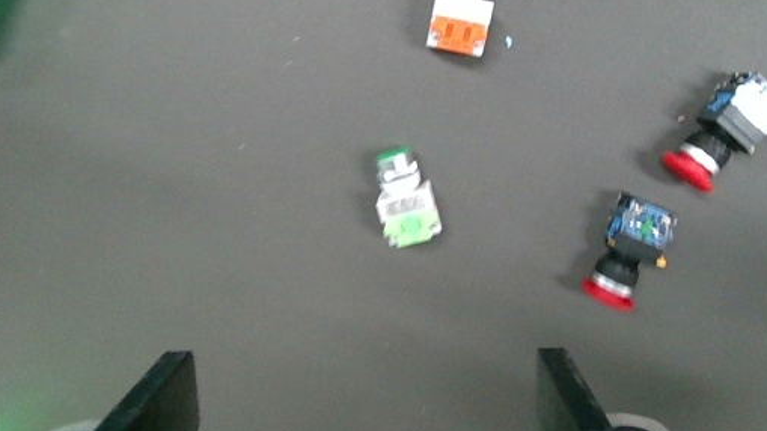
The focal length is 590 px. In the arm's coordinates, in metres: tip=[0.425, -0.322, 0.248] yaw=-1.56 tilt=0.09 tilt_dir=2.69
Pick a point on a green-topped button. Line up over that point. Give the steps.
Green-topped button: at (404, 205)
Going straight down, the gripper lands at: (404, 201)
Gap right in the picture ≈ 0.000 m
Gap up in the picture ≈ -0.003 m
Picture right, in the arm's axes = (cos(yaw), sin(yaw)) = (cos(-1.56), sin(-1.56)) = (0.011, -1.000)
Picture up, in the arm's axes = (-sin(yaw), cos(yaw)) = (1.000, 0.011)
Move = gap right × picture right + gap up × picture up = 0.000 × (0.011, -1.000) + (-0.003) × (1.000, 0.011) = (-0.003, 0.000) m
Goal = tip + move = (0.425, -0.322) + (-0.003, 0.000) = (0.422, -0.322) m
Length of the move = √((-0.003)² + 0.000²) = 0.003 m
Lined up already (within 0.02 m)? 0.003 < 0.02, so yes
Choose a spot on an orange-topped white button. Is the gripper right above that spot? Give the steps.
Orange-topped white button: at (461, 11)
Going straight down, the gripper lands at: (404, 201)
Gap right in the picture ≈ 0.038 m
Gap up in the picture ≈ 0.123 m
Picture right, in the arm's axes = (cos(yaw), sin(yaw)) = (cos(-1.56), sin(-1.56)) = (0.011, -1.000)
Picture up, in the arm's axes = (-sin(yaw), cos(yaw)) = (1.000, 0.011)
Move = gap right × picture right + gap up × picture up = 0.038 × (0.011, -1.000) + 0.123 × (1.000, 0.011) = (0.123, -0.037) m
Goal = tip + move = (0.425, -0.322) + (0.123, -0.037) = (0.548, -0.359) m
Length of the move = √(0.123² + (-0.037)²) = 0.128 m
Lined up (within 0.02 m)? 0.128 ≥ 0.02, so no
